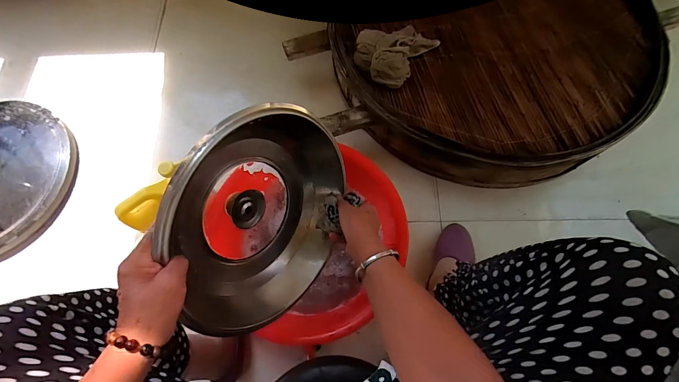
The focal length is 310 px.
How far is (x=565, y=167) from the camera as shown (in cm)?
68.4

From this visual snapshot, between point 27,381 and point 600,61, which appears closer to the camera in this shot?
point 27,381

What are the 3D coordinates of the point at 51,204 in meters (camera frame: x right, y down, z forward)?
(-0.689, 0.031, 0.744)

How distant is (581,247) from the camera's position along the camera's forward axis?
0.984 feet

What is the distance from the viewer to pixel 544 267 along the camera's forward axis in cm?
32.6

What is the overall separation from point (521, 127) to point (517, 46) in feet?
0.627

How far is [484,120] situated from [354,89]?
0.291 meters

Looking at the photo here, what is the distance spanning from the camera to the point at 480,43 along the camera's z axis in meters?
0.695

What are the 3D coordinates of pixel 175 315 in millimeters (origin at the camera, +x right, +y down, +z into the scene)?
(-164, 125, 311)

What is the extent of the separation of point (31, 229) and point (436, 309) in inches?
36.33

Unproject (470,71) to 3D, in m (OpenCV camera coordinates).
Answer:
(0.291, -0.265, 0.692)

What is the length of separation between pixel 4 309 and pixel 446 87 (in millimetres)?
769

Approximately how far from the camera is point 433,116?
0.679 meters

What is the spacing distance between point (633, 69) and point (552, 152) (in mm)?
255

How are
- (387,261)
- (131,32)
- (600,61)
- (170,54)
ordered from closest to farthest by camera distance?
(387,261), (600,61), (170,54), (131,32)

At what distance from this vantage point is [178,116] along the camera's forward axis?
2.782 ft

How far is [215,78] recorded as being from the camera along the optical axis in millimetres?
874

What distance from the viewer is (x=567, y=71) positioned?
67.2 cm

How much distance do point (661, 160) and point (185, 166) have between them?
3.463 feet

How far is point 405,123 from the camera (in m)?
0.659

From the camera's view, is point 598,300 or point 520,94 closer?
point 598,300

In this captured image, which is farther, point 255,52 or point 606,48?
point 255,52

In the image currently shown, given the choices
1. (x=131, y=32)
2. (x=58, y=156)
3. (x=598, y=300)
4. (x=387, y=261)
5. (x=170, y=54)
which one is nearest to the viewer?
(x=598, y=300)
